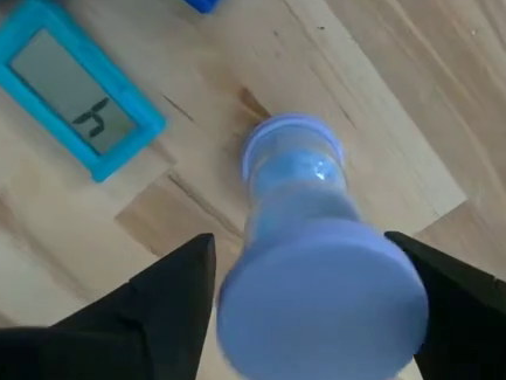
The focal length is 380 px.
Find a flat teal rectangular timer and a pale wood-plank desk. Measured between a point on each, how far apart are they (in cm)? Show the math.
Flat teal rectangular timer: pixel (66, 84), depth ≈ 14.2 cm
Pale wood-plank desk: pixel (497, 88), depth ≈ 15.8 cm
Offset across the image ≈ 17.3 cm
Depth offset = 15.8 − 14.2 = 1.6 cm
Straight-line distance = √(offset across the image² + depth offset²) = √(17.3² + 1.6²) = 17.4 cm
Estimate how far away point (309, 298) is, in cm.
7.3
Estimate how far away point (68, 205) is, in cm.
17.5
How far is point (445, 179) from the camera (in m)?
0.174
